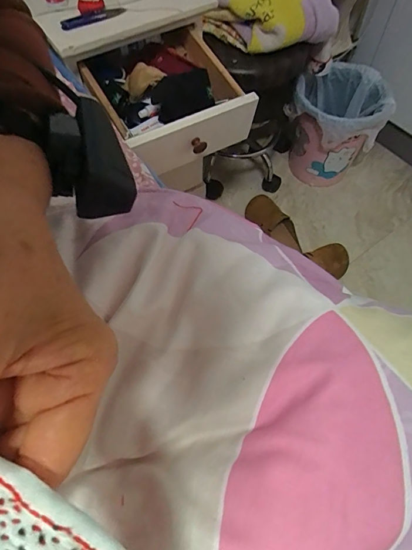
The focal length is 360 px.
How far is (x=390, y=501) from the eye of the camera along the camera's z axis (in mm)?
188

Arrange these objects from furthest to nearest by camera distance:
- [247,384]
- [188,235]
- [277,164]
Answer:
1. [277,164]
2. [188,235]
3. [247,384]

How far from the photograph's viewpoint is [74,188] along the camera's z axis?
0.198 meters

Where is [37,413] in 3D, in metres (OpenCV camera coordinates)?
(-0.062, 0.051, 0.133)

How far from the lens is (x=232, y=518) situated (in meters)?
0.181

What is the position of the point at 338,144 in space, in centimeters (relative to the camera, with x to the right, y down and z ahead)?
(35.7, -35.0, 97.6)

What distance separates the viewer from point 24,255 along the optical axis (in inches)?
5.16

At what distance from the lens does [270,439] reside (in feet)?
0.657

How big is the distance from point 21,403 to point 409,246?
1.141 meters

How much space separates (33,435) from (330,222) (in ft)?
3.473

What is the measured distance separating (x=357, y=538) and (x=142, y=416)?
0.134 metres

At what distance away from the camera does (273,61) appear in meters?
0.793

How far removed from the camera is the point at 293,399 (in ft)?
0.691

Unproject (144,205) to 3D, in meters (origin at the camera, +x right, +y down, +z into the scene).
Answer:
(-0.049, -0.055, 0.287)

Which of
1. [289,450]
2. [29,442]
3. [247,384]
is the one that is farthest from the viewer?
[247,384]

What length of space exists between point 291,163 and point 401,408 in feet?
3.328

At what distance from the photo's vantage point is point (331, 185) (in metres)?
1.143

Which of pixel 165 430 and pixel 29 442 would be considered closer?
pixel 29 442

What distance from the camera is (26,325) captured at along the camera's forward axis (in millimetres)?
127

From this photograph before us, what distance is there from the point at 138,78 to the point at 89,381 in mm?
642

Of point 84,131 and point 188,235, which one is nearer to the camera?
point 84,131

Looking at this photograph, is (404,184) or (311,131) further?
(404,184)

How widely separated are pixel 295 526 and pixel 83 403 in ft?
0.405
